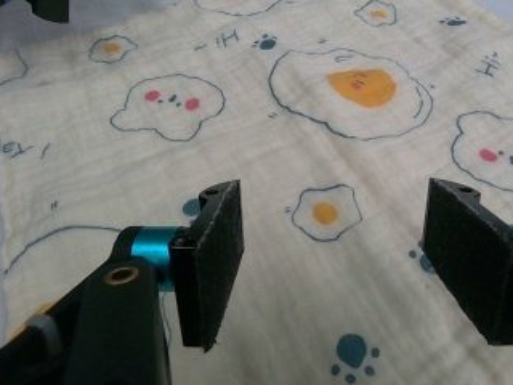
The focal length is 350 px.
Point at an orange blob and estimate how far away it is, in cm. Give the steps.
Pixel: (364, 85)
Opposite edges: (332, 88), (395, 88)
Size in pixels = 395 - 332 = 63 px
True size ≈ 3.5 cm
Depth = focal length × true size / size in pixels = 350 × 3.5 / 63 = 19.4 cm
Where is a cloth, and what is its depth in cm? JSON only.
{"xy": [327, 100], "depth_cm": 18.9}
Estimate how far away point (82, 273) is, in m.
0.136
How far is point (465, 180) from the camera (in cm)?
15.8
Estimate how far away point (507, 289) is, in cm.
6.7
